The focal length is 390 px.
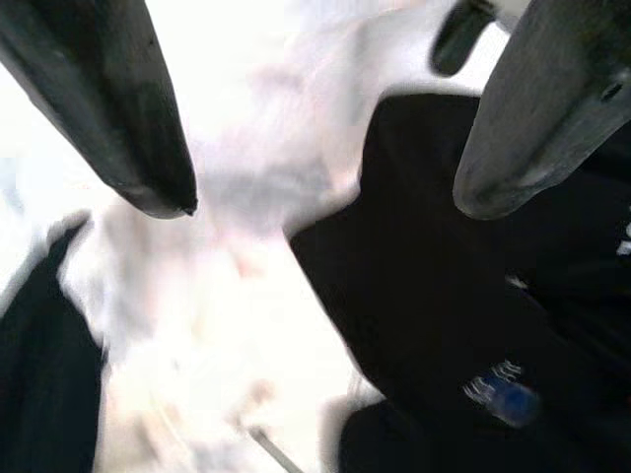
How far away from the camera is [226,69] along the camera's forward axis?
2.136ft

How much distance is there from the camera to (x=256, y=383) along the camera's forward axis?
39.04 inches

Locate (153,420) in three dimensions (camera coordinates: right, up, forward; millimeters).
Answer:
(-418, -450, 1007)

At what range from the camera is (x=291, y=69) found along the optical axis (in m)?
0.661

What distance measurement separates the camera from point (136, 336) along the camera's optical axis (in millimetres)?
894

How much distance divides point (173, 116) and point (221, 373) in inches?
38.22

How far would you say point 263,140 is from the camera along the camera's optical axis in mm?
715

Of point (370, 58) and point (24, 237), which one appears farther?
point (24, 237)

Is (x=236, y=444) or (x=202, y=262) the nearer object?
(x=202, y=262)

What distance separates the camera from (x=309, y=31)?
24.99 inches

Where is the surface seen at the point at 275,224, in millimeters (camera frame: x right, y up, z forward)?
(-81, 45, 801)

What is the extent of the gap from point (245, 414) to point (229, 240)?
1.671ft

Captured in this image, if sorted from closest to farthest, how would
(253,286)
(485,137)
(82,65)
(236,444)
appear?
(82,65), (485,137), (253,286), (236,444)

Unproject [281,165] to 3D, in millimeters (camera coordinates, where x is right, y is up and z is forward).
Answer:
(-64, 153, 740)

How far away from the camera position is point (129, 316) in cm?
87.1

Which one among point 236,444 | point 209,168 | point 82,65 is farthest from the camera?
point 236,444

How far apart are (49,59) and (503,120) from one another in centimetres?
7.7

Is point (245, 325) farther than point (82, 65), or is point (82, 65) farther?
point (245, 325)

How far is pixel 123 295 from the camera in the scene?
0.848 m

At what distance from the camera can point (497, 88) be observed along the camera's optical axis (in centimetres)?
7.8

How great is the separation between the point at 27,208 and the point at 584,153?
914mm

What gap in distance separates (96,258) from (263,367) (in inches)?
17.98

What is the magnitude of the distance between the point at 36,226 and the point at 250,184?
43.5 cm
